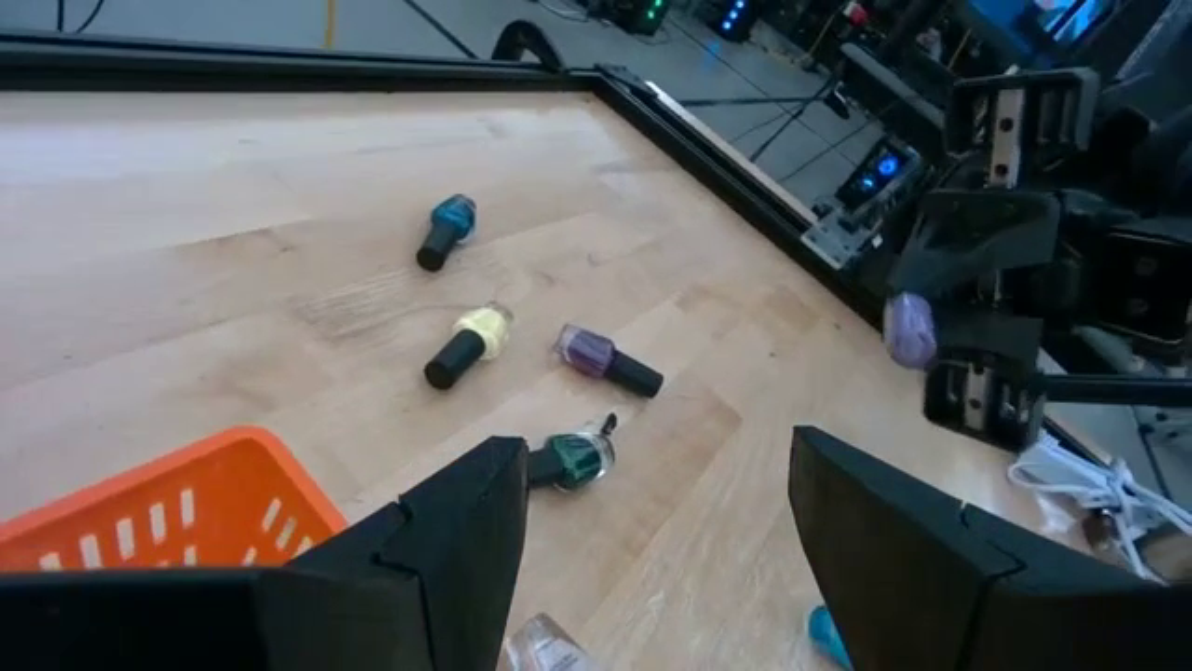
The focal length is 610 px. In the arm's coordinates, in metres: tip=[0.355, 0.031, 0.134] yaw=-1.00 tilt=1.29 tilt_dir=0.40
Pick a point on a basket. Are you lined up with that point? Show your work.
Basket: at (220, 506)
Going straight down, the gripper lands: below the picture
Offset right in the picture ≈ -0.073 m
Offset up in the picture ≈ 0.028 m
Picture right, in the arm's axes = (cos(yaw), sin(yaw)) = (cos(-1.00), sin(-1.00)) = (0.540, -0.841)
Picture up, in the arm's axes = (-sin(yaw), cos(yaw)) = (0.841, 0.540)
Move = offset right × picture right + offset up × picture up = -0.073 × (0.540, -0.841) + 0.028 × (0.841, 0.540) = (-0.016, 0.077) m
Goal = tip + move = (0.355, 0.031) + (-0.016, 0.077) = (0.339, 0.108) m
Distance to move = √((-0.016)² + 0.077²) = 0.079 m
Lined up (within 0.02 m)? 0.079 ≥ 0.02, so no
